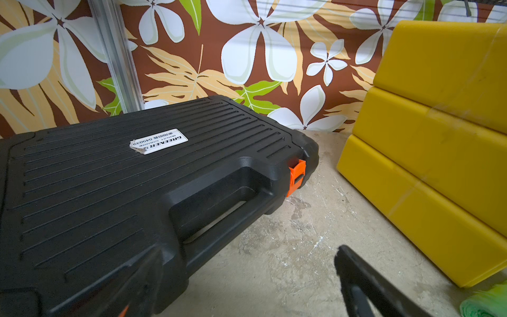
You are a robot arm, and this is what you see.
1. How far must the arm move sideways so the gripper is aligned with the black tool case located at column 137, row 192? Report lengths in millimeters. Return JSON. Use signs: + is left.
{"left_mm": 109}
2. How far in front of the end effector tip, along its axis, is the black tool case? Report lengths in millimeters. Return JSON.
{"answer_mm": 74}
